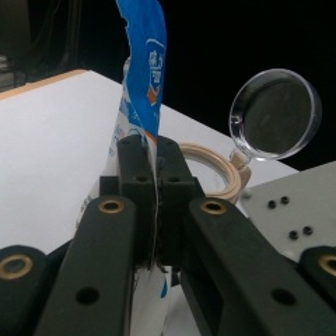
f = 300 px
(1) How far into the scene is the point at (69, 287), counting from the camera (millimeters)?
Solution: ~51 mm
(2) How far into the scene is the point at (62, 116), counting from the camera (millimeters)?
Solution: ~453 mm
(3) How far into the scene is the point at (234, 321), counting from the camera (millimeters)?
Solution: ~58 mm
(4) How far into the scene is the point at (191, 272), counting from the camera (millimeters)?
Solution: ~83 mm
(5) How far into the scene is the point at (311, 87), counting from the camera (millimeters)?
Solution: ~255 mm
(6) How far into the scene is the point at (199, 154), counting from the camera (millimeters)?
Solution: ~308 mm
